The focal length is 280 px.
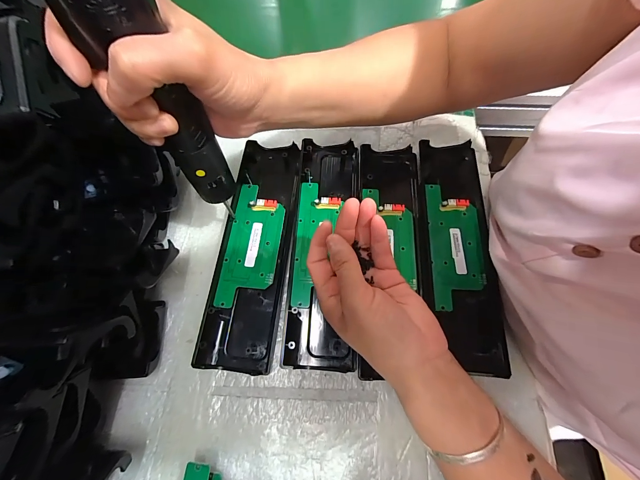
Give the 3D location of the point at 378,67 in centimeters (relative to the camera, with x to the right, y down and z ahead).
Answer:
(4.9, -14.4, 23.7)

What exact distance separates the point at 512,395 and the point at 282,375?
0.680 feet

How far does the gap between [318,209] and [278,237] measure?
54mm

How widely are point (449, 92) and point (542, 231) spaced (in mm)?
170

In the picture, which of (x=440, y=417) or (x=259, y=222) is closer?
(x=440, y=417)

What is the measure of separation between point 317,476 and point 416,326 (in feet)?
0.522

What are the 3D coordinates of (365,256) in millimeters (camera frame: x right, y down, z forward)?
(36, 13, 227)

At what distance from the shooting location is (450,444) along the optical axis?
0.584ft

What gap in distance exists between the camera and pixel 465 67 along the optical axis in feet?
0.813

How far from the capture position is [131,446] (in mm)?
246

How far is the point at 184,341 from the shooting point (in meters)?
0.276

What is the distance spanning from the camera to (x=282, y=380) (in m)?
0.262

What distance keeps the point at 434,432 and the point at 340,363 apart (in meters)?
0.098

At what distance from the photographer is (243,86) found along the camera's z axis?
0.553 ft

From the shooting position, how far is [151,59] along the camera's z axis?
0.132 m

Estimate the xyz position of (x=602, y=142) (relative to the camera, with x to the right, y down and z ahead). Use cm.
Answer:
(13.4, -4.6, 13.5)

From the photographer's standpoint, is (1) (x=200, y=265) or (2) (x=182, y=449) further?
(1) (x=200, y=265)

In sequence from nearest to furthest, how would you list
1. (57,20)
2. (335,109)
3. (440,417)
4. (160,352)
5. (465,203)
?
(57,20)
(440,417)
(335,109)
(160,352)
(465,203)

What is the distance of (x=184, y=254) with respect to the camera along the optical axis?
0.311m

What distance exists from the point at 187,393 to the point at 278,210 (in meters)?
0.196

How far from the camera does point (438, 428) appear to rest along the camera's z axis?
0.179 meters

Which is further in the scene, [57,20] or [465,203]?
[465,203]

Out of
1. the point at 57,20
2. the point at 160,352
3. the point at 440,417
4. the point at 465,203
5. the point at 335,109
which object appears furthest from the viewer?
the point at 465,203
